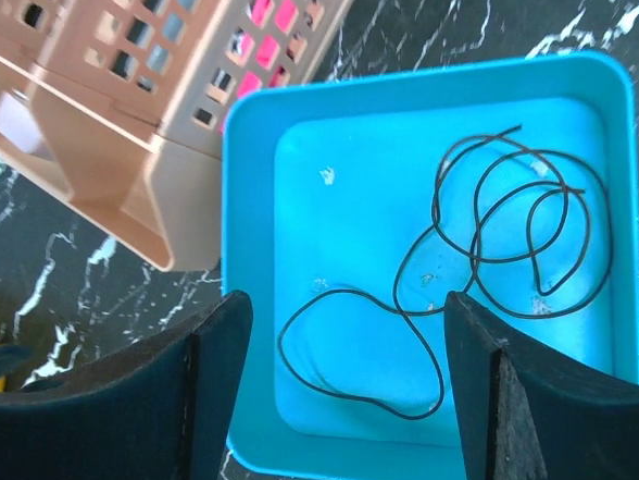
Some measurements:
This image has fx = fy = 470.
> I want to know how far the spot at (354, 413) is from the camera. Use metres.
0.263 metres or so.
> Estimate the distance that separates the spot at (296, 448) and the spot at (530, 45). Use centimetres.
I'd say 24.7 centimetres.
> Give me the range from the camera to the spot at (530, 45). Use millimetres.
242 millimetres or so.
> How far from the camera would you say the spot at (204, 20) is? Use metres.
It's 0.306 metres away.
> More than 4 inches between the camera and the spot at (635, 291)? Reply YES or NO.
YES.
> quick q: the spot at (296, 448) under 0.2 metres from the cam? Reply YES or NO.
NO.
